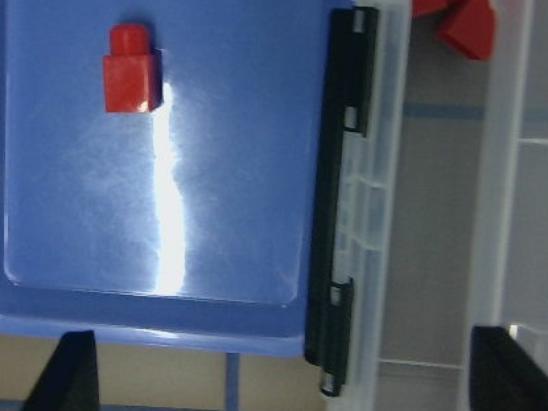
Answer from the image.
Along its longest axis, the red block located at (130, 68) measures 58 millimeters.
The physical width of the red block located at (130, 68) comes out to 35 millimeters.
